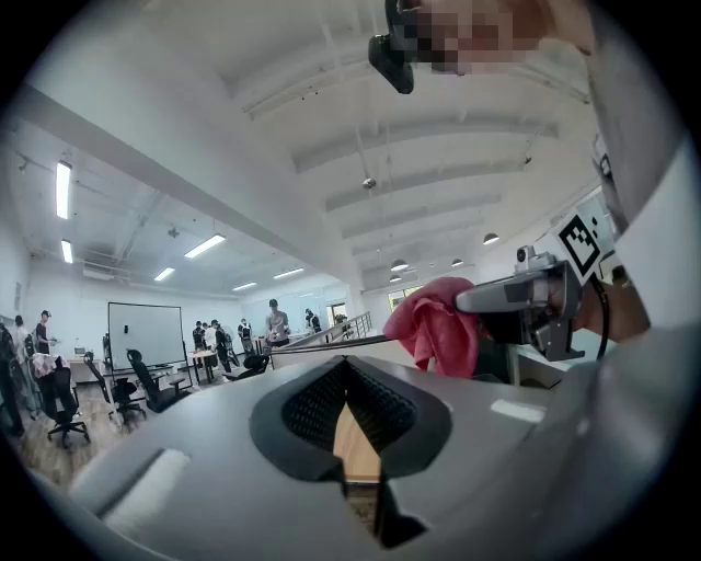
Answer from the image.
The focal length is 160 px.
Checking: how far is point (343, 222) from the cloth @ (437, 325)? Roughly 4.75 m.
Estimate how far from the lens the cloth @ (437, 325) is. Roughly 0.18 m from the viewpoint.
Depth to point (341, 186), please. 3.30 m, roughly.
how far apart point (323, 348) and point (259, 139) They're about 2.35 m apart.
